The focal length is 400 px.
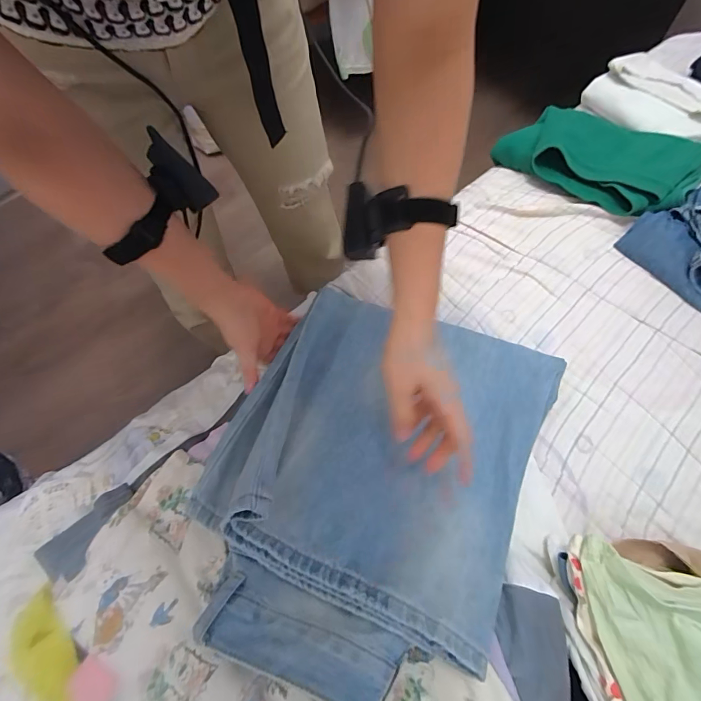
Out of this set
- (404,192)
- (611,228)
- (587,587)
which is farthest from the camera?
(611,228)

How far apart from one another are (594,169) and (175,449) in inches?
29.12

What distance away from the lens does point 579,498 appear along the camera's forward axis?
46.5cm

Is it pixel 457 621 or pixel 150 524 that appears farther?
pixel 150 524

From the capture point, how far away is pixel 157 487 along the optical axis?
455mm

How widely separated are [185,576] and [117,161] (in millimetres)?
382

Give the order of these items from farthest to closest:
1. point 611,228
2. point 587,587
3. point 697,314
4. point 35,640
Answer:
1. point 611,228
2. point 697,314
3. point 35,640
4. point 587,587

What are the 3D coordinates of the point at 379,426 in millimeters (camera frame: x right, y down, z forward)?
(33, 79, 451)

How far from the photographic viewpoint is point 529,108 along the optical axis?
3.359 ft

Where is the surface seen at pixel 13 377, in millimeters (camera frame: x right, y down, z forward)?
(-913, 63, 1138)

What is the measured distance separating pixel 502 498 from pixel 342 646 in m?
0.196

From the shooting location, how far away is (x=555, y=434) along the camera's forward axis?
49.5 cm

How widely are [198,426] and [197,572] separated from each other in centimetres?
15.9

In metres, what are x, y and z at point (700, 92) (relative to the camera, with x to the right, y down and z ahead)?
(0.614, -0.454, 0.642)

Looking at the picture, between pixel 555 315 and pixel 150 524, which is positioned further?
pixel 555 315

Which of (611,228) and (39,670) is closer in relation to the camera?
(39,670)

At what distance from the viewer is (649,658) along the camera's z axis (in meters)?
0.338

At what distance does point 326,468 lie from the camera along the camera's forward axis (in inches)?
16.58

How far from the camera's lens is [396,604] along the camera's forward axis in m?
0.347

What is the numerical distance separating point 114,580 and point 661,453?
0.596 meters

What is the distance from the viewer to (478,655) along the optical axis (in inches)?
13.32

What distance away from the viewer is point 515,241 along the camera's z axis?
618 mm

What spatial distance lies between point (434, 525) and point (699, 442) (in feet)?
1.140
